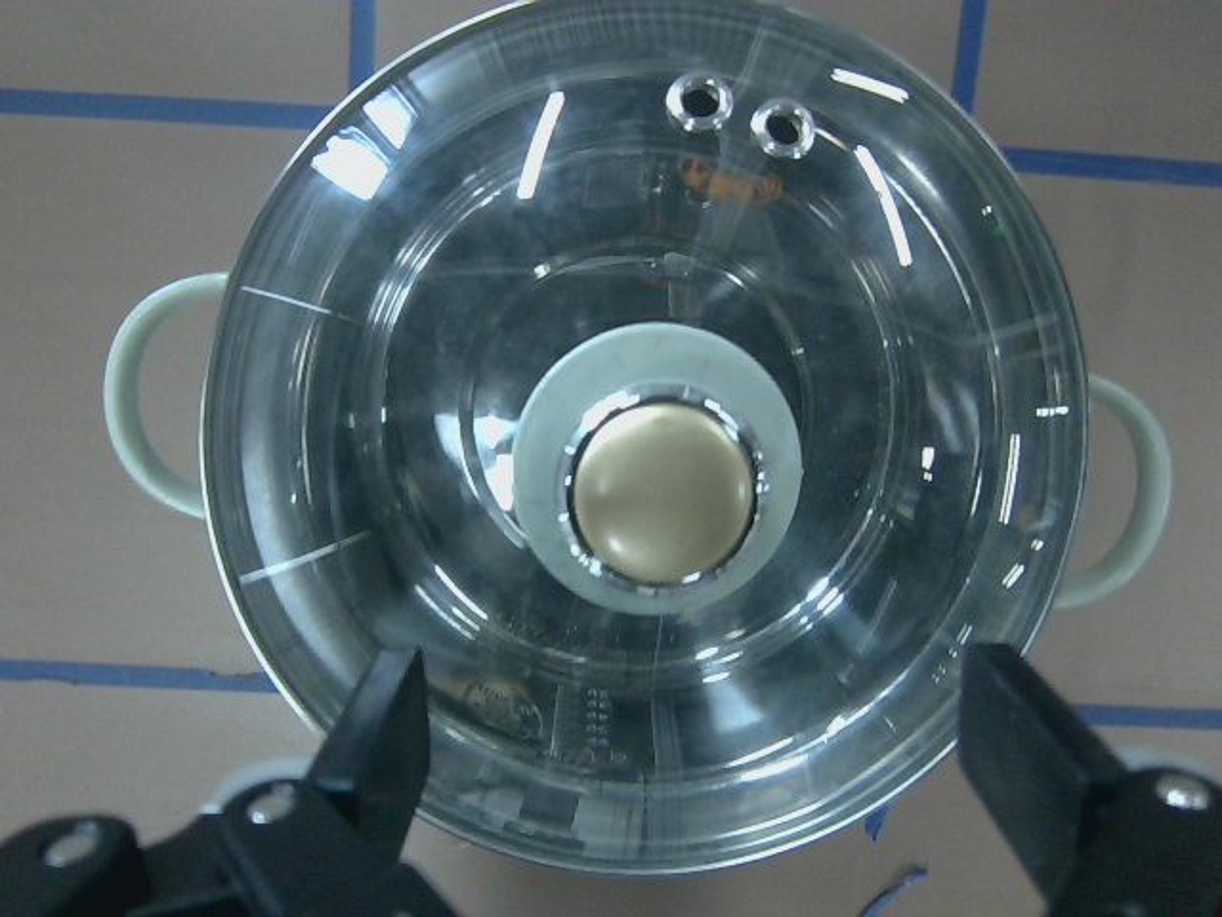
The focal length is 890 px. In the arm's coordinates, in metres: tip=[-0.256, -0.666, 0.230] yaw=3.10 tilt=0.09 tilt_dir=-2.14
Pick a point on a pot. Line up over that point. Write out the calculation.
Pot: at (646, 373)
Spot straight below the gripper: (675, 610)
Error right in the picture ≈ -0.005 m
Error up in the picture ≈ 0.051 m
Picture right, in the arm's axes = (cos(yaw), sin(yaw)) = (cos(3.10), sin(3.10)) = (-0.999, 0.042)
Picture up, in the arm's axes = (-sin(yaw), cos(yaw)) = (-0.042, -0.999)
Move = error right × picture right + error up × picture up = -0.005 × (-0.999, 0.042) + 0.051 × (-0.042, -0.999) = (0.003, -0.051) m
New position = tip + move = (-0.256, -0.666) + (0.003, -0.051) = (-0.253, -0.717) m
Length of the move = √(0.003² + (-0.051)²) = 0.051 m
Lined up to begin with (within 0.02 m)? 0.051 ≥ 0.02, so no
